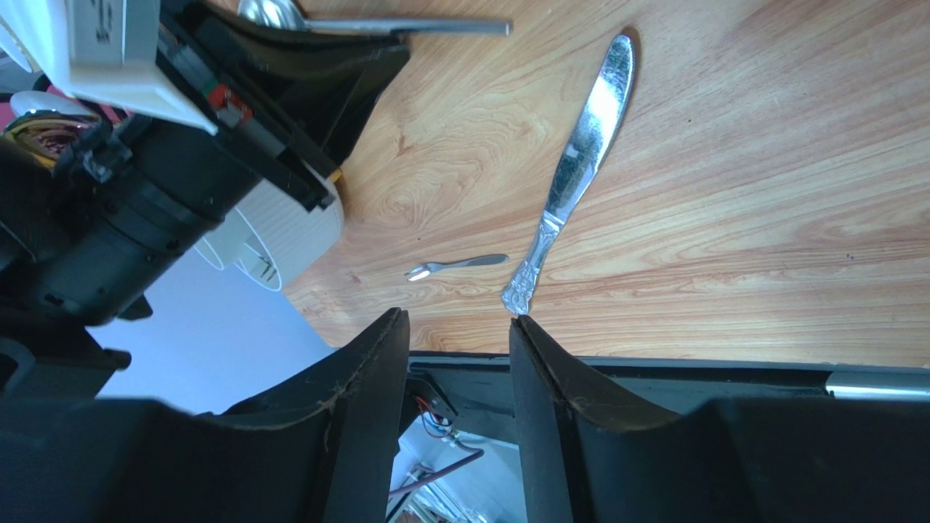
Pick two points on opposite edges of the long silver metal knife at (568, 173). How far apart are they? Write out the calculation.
Actual size ≈ 1.9 cm
Edges: (557, 168), (590, 183)
Size in pixels = √((590 - 557)² + (183 - 168)²) = 36 px
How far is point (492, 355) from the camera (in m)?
0.461
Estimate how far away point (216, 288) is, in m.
0.811
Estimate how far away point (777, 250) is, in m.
0.206
